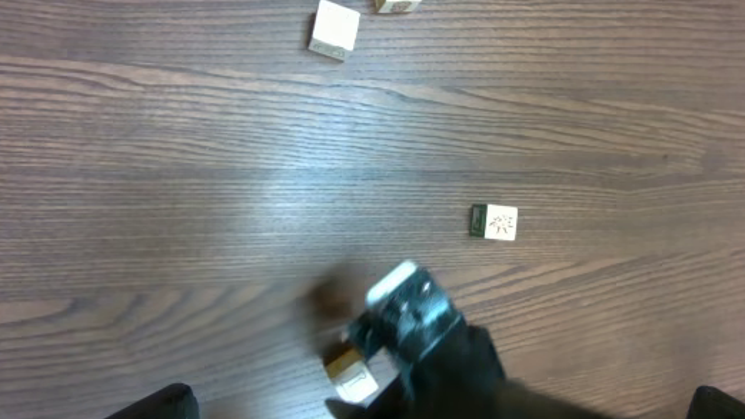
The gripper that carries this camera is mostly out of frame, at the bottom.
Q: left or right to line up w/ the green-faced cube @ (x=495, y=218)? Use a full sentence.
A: The green-faced cube @ (x=495, y=218) lies to the gripper's right.
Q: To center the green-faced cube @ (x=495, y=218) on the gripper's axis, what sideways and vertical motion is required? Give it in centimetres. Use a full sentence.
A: Aligning the claw with the green-faced cube @ (x=495, y=218) in the gripper's frame takes 5.3cm to the right and 8.3cm down.
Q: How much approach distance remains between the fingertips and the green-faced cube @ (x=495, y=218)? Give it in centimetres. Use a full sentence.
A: Ignoring sideways offset, the green-faced cube @ (x=495, y=218) is ahead of the fingertips along the gripper's axis by 30.3cm.
